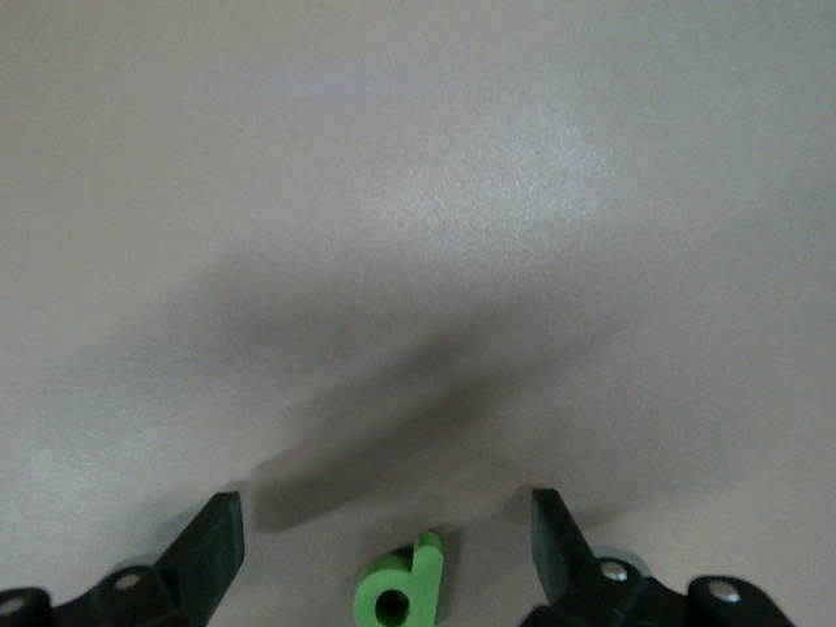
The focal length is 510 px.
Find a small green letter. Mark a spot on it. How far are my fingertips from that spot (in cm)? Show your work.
Where the fingertips would meet: pixel (387, 499), depth ≈ 16.4 cm
Small green letter: pixel (400, 588), depth ≈ 14.6 cm
Forward = object depth - fingertip depth = 14.6 - 16.4 = -1.8 cm
Right of the fingertips ≈ 0.5 cm
Down from the fingertips ≈ 1.9 cm
Total distance = √(forward² + right² + down²) = √((-1.8)² + 0.5² + 1.9²) = 2.7 cm
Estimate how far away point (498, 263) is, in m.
0.145
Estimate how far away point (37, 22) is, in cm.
14.3
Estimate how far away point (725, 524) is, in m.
0.149
